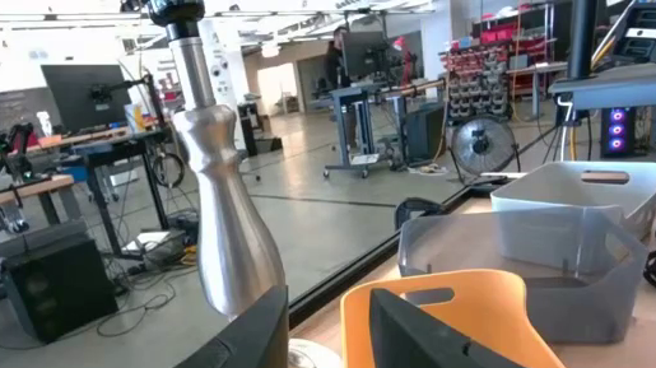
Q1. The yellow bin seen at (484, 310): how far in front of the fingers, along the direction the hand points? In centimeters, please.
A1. Approx. 18.4 cm

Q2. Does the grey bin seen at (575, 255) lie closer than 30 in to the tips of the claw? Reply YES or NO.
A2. YES

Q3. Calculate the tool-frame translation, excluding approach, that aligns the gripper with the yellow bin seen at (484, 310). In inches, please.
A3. 5.5 in to the right, 4.3 in down

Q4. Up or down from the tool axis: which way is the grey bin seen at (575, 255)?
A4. Down

